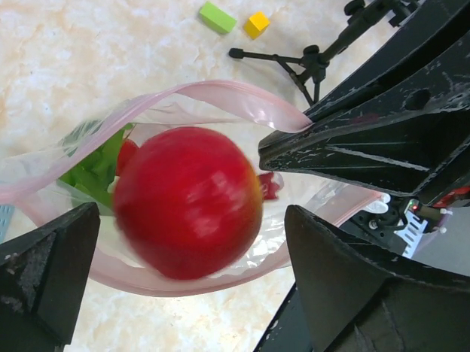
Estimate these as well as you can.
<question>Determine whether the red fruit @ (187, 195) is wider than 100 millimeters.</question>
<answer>no</answer>
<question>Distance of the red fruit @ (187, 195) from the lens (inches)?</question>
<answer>5.5</answer>
